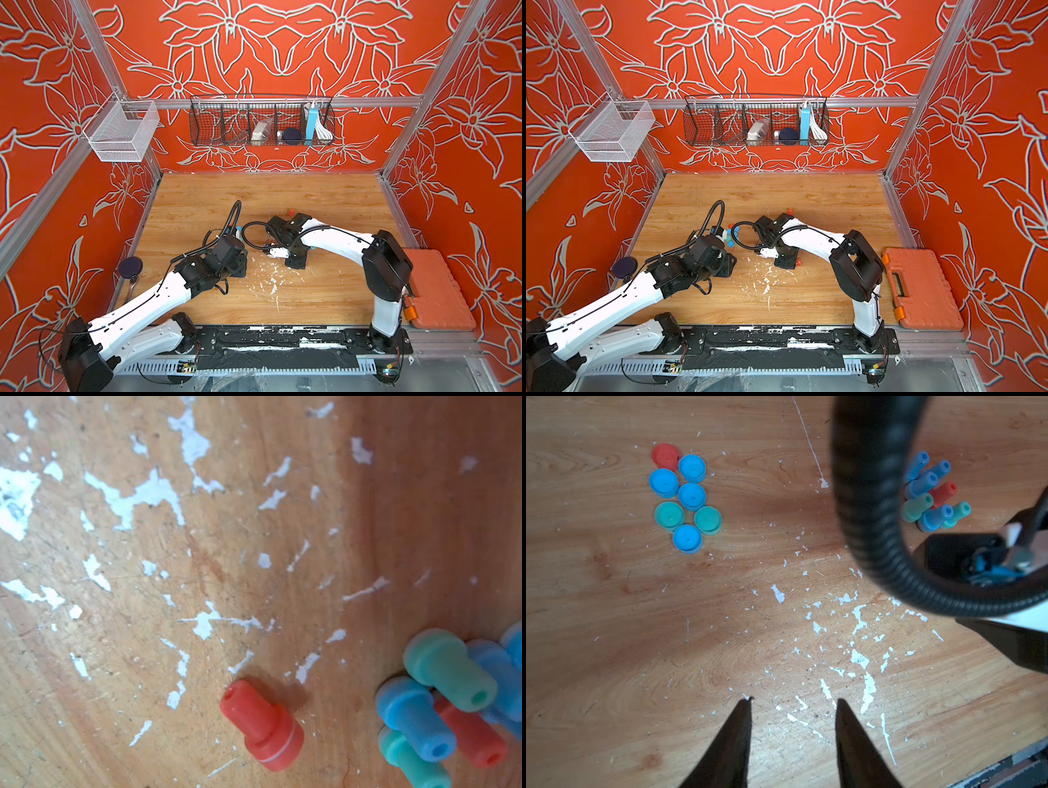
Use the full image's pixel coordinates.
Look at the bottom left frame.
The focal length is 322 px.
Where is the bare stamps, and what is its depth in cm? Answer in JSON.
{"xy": [448, 671], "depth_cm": 13.9}
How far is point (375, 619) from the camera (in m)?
0.150
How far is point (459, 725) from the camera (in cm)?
15.9
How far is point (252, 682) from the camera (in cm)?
15.8
